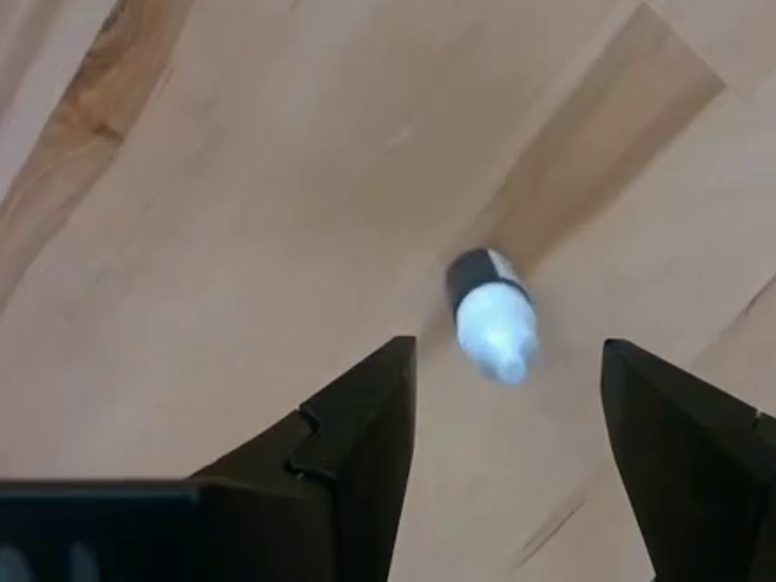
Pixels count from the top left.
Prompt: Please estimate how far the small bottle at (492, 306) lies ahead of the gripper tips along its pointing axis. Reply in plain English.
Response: Along where the gripper points, the separation between its tips and the small bottle at (492, 306) is 1.4 cm.

